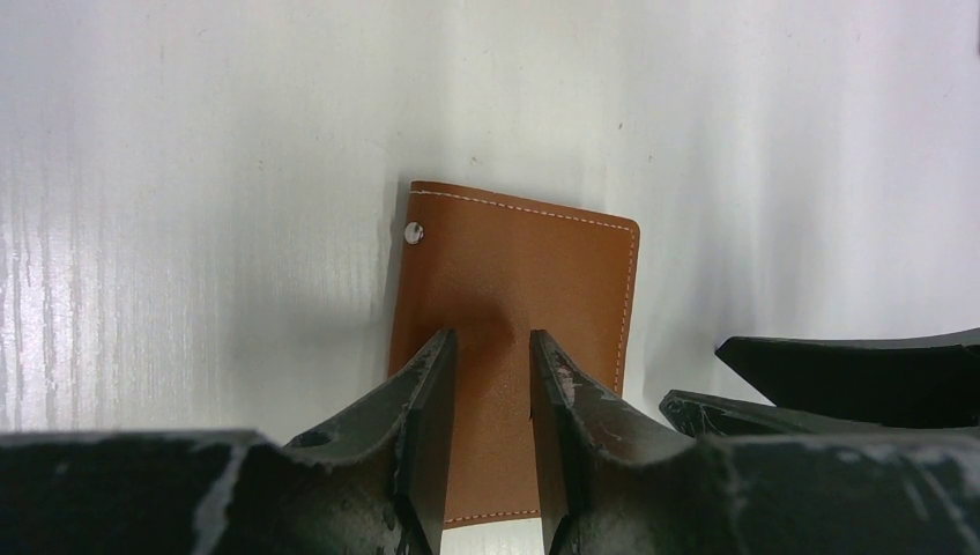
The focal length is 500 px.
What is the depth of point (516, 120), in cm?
17.8
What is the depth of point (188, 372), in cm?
12.8
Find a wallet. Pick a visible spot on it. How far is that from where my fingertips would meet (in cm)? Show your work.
Where the fingertips would meet: at (491, 341), depth ≈ 14.9 cm
Wallet: at (519, 265), depth ≈ 15.7 cm
Forward = object depth − fingertip depth = 15.7 − 14.9 = 0.8 cm
Right of the fingertips ≈ 0.9 cm
Down from the fingertips ≈ -2.3 cm
Straight-line distance = √(forward² + right² + down²) = √(0.8² + 0.9² + (-2.3)²) = 2.6 cm
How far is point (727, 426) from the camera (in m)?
0.179
